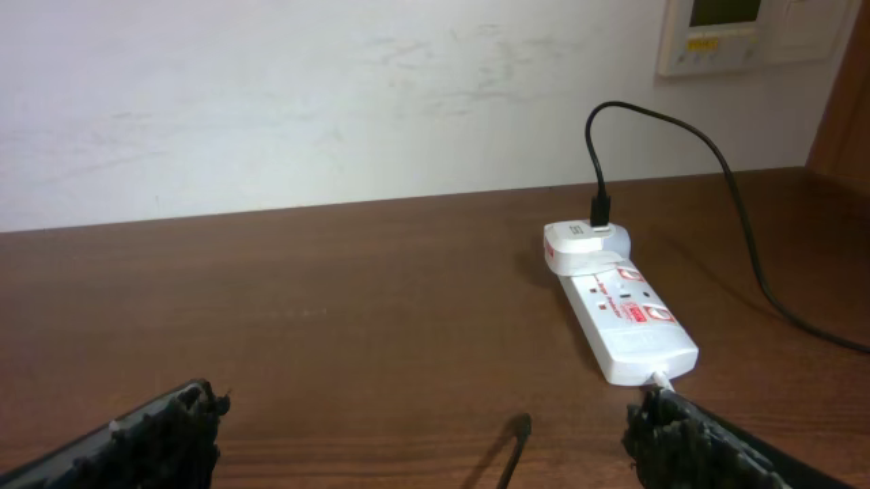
Question: Say the depth of the white plug adapter at 587,243.
A) 118.7 centimetres
B) 66.8 centimetres
C) 210.9 centimetres
D) 37.6 centimetres
Answer: D

Question: Give me the side offset to the white plug adapter at 587,243, measured from the fingertips.
A) 13.1 centimetres to the left
B) 13.1 centimetres to the right
Answer: B

